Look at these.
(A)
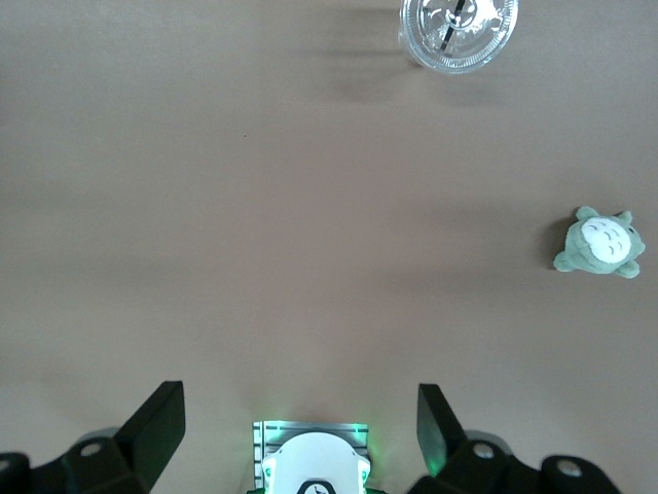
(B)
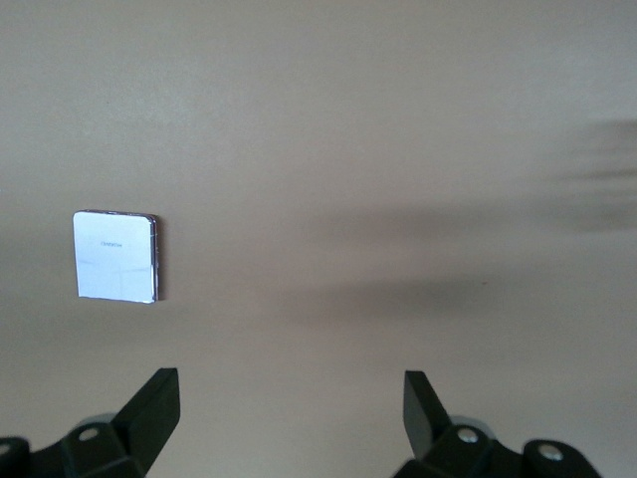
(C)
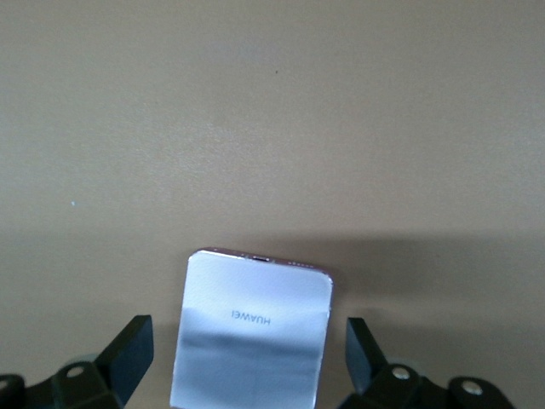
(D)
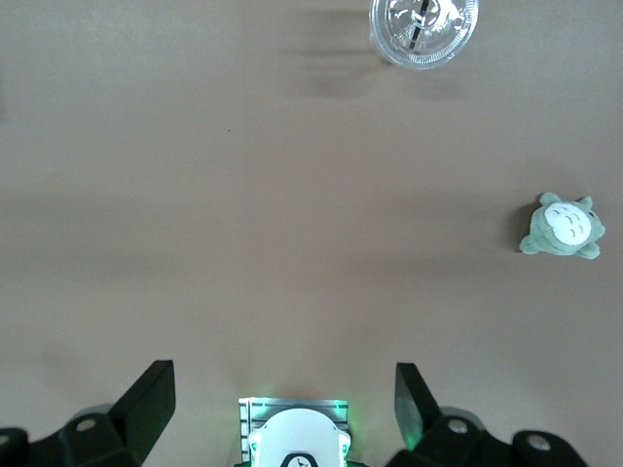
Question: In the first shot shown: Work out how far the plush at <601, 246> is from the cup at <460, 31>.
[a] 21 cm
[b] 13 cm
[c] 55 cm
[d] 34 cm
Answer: [d]

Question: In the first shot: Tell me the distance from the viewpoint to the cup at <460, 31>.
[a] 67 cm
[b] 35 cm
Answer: [b]

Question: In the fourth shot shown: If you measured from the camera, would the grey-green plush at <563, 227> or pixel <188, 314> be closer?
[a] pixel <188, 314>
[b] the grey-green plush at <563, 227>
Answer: [b]

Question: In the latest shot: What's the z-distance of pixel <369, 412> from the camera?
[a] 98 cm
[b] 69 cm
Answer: [b]

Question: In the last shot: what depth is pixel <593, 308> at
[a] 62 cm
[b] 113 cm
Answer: [a]

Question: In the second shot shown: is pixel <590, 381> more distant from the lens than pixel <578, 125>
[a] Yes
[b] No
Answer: [a]

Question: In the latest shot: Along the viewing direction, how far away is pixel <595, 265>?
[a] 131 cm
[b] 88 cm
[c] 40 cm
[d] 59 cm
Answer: [d]

